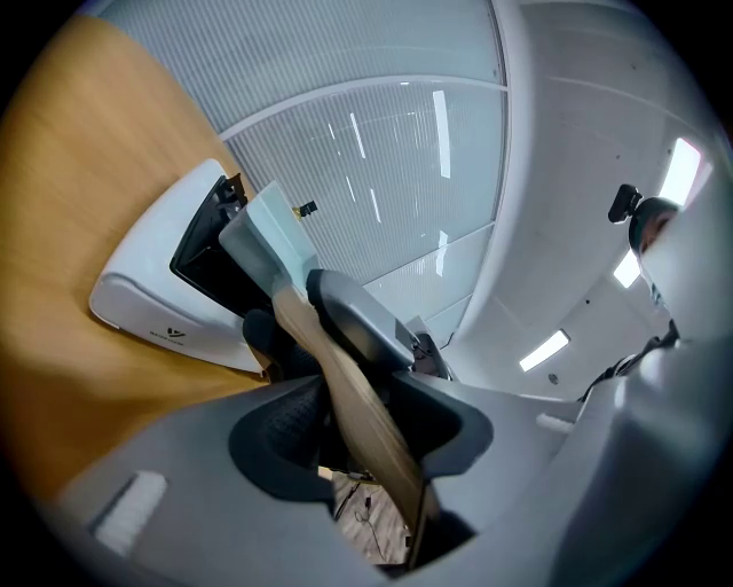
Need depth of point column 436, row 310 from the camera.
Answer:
203 centimetres
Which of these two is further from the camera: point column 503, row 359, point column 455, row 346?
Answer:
point column 455, row 346
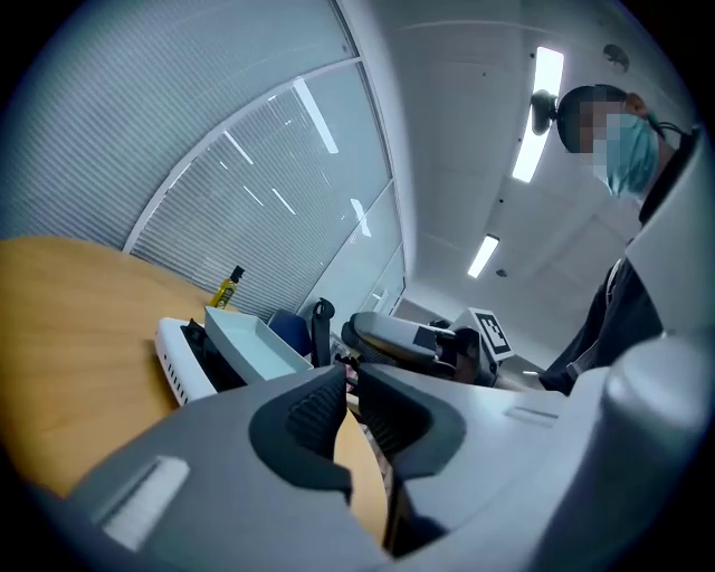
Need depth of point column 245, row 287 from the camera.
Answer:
85 centimetres
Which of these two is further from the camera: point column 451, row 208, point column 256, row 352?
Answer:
point column 451, row 208
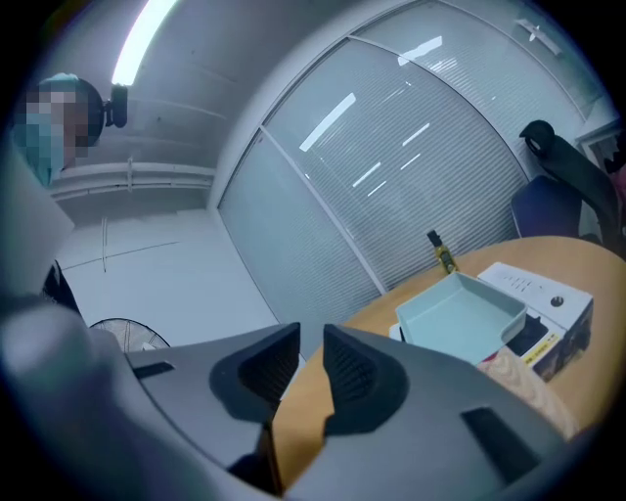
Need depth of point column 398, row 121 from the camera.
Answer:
60 centimetres
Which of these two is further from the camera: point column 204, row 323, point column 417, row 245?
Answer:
point column 204, row 323
